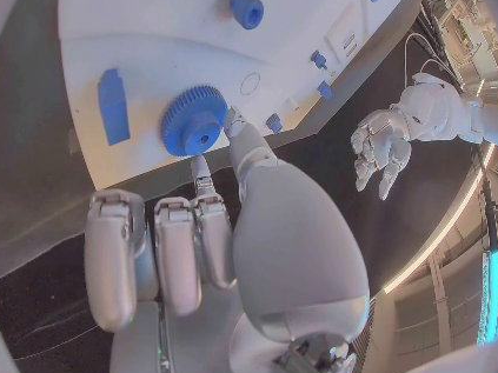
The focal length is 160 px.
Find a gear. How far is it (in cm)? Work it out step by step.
Pixel: (193, 121)
Endpoints: (180, 156), (204, 86)
Apparent size = sqrt((204 - 180)^2 + (156 - 86)^2) = 74 px
True size: about 5.3 cm
Distance = focal length * true size / apparent size = 160 * 5.3 / 74 = 11.5 cm
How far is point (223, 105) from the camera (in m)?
0.124
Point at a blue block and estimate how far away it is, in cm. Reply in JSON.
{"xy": [113, 104], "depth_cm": 5.1}
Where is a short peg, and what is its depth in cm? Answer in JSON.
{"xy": [247, 11], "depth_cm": 5.6}
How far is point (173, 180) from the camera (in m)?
0.202
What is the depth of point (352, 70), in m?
0.305
